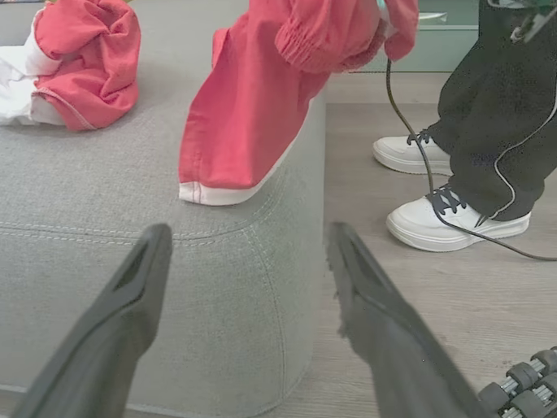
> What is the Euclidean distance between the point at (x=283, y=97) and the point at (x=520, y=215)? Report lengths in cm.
Around 66.3 cm
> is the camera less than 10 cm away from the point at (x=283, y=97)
Nope
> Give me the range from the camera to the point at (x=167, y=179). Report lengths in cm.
Around 33.4 cm
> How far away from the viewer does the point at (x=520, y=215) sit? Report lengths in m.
Around 0.753 m
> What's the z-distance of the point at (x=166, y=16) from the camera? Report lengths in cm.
Around 75.4 cm
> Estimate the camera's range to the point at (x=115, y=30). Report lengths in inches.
Around 15.2 in
